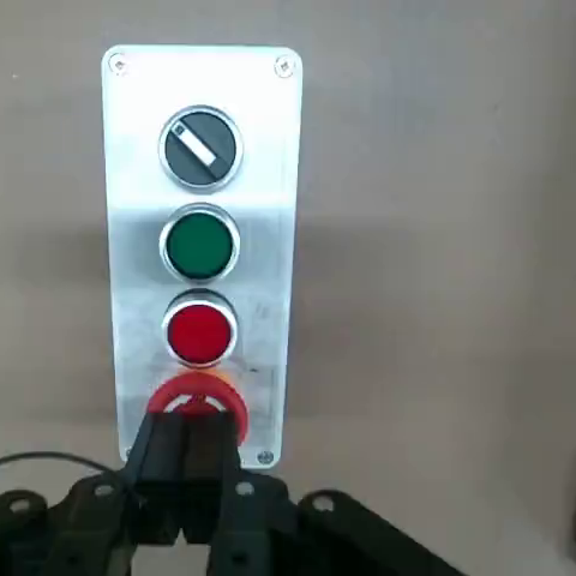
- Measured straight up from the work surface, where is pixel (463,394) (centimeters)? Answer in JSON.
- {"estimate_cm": 0.0}
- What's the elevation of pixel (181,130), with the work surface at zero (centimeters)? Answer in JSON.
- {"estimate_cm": 8.1}
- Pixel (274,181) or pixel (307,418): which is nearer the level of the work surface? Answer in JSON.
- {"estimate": "pixel (307,418)"}
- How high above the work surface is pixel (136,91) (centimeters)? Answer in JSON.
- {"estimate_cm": 6.9}
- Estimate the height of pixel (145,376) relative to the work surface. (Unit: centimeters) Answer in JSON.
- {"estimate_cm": 7.2}
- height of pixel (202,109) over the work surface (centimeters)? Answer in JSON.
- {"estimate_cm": 7.7}
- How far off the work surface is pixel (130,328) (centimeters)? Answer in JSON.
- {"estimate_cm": 7.1}
